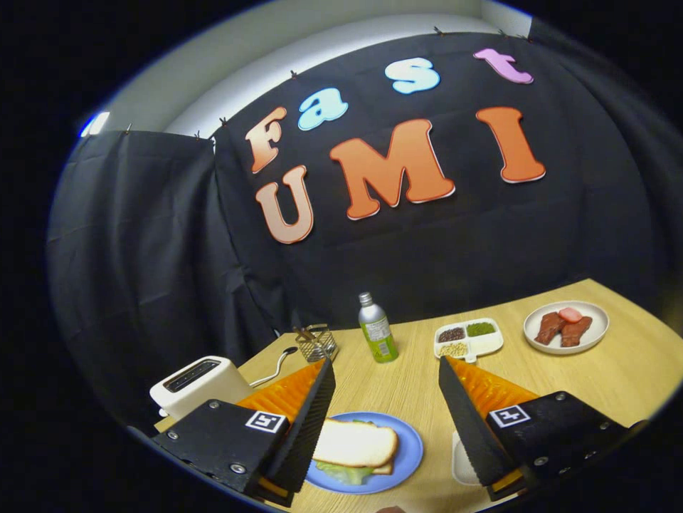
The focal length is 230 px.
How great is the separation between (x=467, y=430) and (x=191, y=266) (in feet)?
4.06

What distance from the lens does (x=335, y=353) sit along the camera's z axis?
613 millimetres

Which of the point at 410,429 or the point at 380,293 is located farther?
the point at 380,293

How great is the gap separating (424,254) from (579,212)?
0.57m

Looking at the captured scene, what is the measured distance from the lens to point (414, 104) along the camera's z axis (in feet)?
2.00

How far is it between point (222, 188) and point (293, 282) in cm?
76.3

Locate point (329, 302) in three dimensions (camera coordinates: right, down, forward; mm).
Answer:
(-57, 222, 979)

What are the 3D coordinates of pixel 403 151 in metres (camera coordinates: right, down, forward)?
(0.186, -0.394, 0.668)

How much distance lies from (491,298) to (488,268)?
4.69 inches

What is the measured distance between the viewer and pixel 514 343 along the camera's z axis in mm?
366

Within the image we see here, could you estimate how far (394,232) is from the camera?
0.75 m

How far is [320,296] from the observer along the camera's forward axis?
100.0 cm

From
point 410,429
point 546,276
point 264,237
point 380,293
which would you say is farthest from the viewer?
point 264,237

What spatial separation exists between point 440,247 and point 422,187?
22.8cm

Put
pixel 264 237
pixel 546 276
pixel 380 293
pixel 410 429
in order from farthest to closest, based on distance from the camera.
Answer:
pixel 264 237, pixel 380 293, pixel 546 276, pixel 410 429

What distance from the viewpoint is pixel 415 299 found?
2.515 feet

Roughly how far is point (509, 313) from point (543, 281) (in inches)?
8.43

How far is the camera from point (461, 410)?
0.258 feet

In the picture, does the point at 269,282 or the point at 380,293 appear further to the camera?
the point at 269,282

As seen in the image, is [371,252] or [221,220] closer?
[371,252]

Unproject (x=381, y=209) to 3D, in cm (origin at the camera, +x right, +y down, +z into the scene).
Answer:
(13.0, -17.9, 75.7)

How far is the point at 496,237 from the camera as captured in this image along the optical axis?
594 mm

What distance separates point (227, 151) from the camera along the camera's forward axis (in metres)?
1.13
